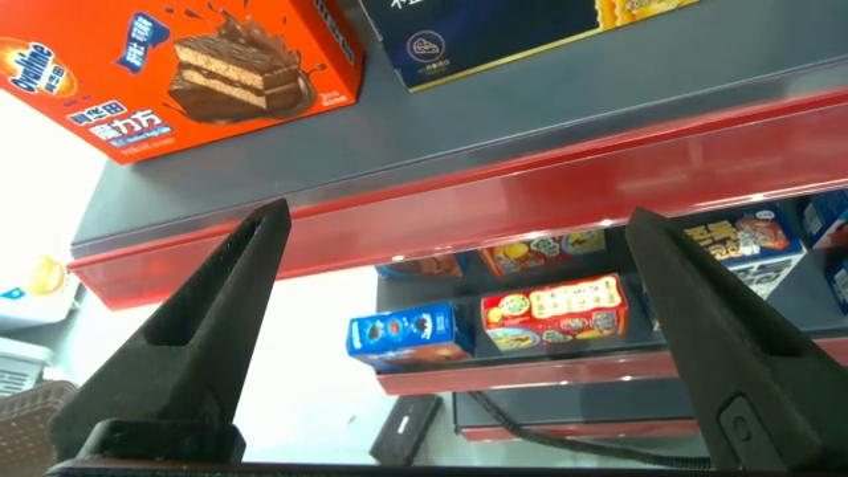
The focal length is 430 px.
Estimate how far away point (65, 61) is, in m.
0.203
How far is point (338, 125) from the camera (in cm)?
22.6
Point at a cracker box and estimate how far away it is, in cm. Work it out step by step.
Position in the image: (573, 310)
Opposite edges: (484, 326), (626, 302)
Span in pixels = √((626 - 484)² + (326 - 302)²) = 144 px
Real span ≈ 14.9 cm
Distance = focal length × real span / span in pixels = 430 × 14.9 / 144 = 44.5 cm
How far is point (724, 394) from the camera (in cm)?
8.4
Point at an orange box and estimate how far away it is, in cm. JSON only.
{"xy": [163, 74], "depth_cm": 20.8}
